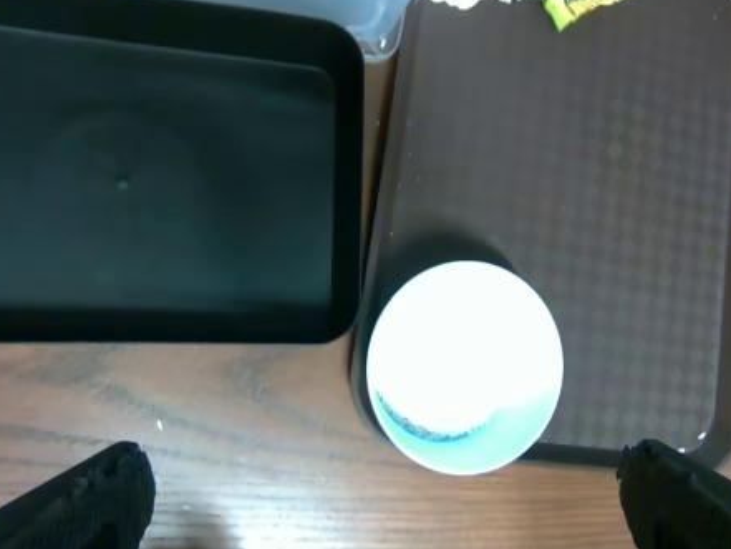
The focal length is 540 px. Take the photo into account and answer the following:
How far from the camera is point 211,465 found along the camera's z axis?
31.2cm

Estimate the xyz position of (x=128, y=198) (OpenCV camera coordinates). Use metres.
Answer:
(-0.136, -0.044, 0.315)

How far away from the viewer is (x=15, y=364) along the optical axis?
29.5 centimetres

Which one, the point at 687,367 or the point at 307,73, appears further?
the point at 687,367

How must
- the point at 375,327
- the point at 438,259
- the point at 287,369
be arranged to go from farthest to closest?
the point at 438,259
the point at 287,369
the point at 375,327

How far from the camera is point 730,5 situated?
0.431 m

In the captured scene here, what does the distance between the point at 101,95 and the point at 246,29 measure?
0.092 meters

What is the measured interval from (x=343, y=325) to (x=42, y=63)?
227 mm

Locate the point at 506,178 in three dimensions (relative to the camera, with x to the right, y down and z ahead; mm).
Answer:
(97, -66, 369)

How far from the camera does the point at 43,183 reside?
1.002 ft

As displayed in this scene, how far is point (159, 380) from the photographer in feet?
1.017

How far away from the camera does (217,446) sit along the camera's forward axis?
0.314m

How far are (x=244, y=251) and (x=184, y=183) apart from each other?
0.173ft

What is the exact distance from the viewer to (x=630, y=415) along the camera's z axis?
0.375 m

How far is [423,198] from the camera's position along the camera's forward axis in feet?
1.158

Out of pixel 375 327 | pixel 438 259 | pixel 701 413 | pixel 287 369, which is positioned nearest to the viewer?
pixel 375 327

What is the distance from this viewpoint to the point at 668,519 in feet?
0.262

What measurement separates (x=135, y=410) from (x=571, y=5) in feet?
1.291

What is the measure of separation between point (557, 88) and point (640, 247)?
131 millimetres

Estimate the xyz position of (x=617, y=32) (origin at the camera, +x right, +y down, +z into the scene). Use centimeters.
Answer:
(19.2, -18.5, 40.3)

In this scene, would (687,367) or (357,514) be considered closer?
(357,514)

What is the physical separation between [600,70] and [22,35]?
0.380 m
